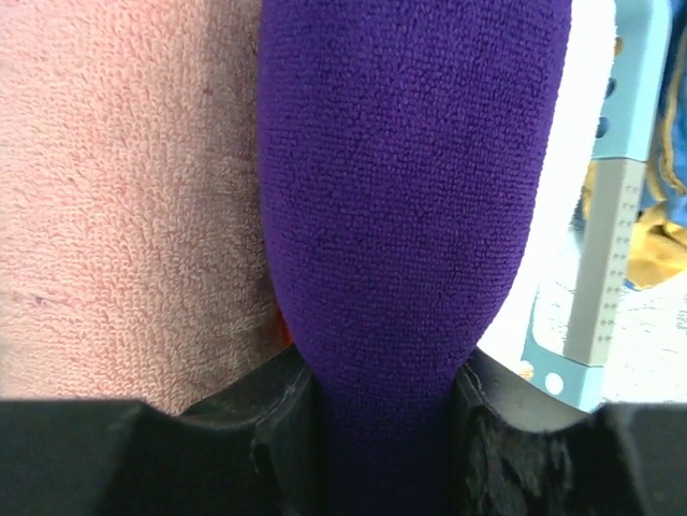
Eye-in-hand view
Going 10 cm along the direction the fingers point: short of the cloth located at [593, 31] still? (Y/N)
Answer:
N
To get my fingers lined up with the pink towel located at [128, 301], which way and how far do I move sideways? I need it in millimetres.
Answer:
left by 56 mm
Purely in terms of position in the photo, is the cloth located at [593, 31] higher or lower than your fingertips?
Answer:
higher
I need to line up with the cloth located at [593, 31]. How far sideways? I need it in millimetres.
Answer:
right by 65 mm
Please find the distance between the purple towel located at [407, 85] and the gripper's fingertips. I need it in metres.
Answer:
approx. 0.087 m
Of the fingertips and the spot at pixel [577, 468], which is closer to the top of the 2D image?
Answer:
the fingertips
